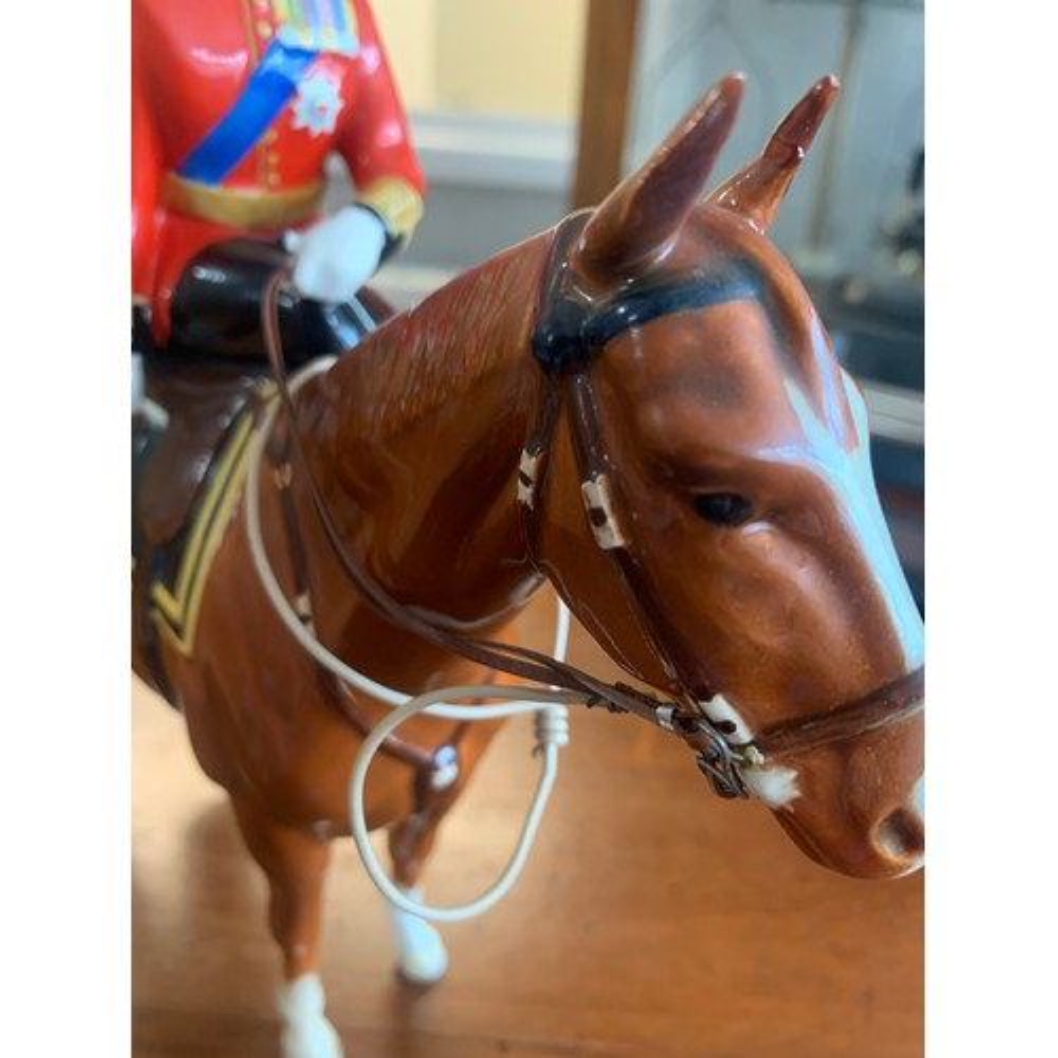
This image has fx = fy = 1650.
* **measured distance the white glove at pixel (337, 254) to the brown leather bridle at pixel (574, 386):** 7cm
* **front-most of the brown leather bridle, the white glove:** the brown leather bridle
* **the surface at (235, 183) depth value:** 24cm
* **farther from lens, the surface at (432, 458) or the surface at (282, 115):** the surface at (282, 115)
